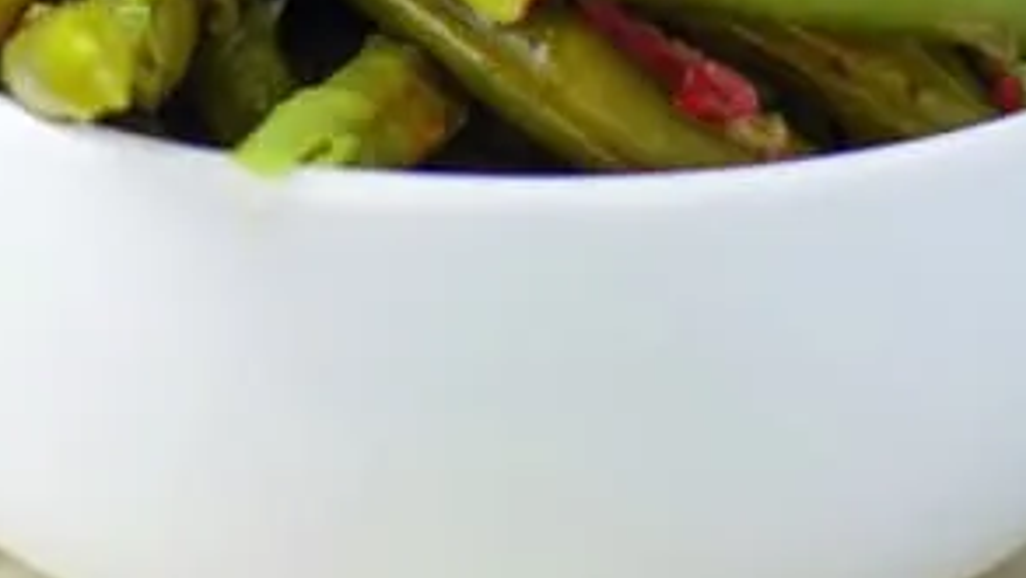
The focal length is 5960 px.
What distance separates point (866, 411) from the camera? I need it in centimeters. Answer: Roughly 41.0 cm.
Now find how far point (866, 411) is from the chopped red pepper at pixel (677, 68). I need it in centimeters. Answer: Around 2.8 cm.
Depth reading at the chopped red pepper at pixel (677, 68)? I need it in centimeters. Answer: Maybe 42.0 cm.
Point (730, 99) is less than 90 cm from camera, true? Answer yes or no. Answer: yes
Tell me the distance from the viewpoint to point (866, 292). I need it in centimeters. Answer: 40.6 cm, roughly.
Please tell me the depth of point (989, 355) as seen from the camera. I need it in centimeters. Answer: Approximately 41.1 cm.
